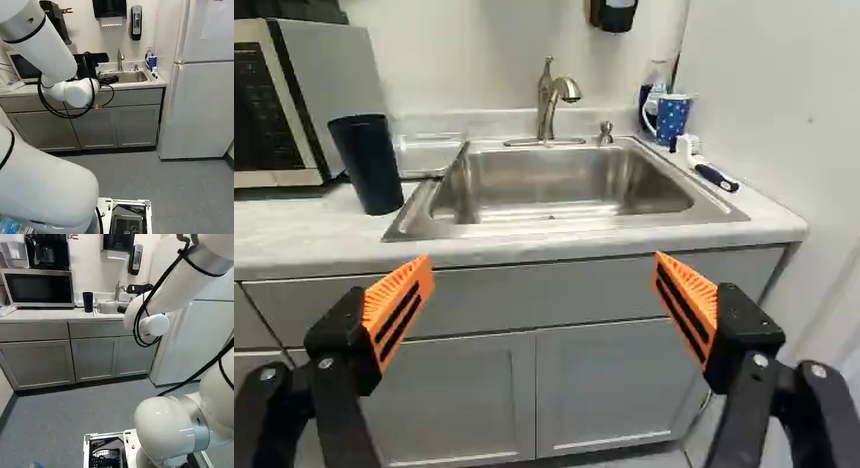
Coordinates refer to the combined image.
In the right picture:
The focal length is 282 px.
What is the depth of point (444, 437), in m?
0.665
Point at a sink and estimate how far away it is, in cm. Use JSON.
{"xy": [552, 187], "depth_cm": 90.5}
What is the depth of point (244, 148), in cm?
52.1
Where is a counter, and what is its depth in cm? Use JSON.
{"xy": [260, 232], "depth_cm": 47.9}
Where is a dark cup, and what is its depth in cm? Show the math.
Pixel: (368, 163)
Edges: (355, 115), (381, 215)
Apparent span = √((381 − 355)² + (215 − 115)²) = 103 px
Real span ≈ 18.7 cm
Distance from the camera = focal length × real span ÷ apparent span = 282 × 18.7 ÷ 103 = 51.2 cm
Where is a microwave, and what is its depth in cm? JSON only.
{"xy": [347, 81], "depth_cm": 65.0}
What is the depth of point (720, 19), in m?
0.681
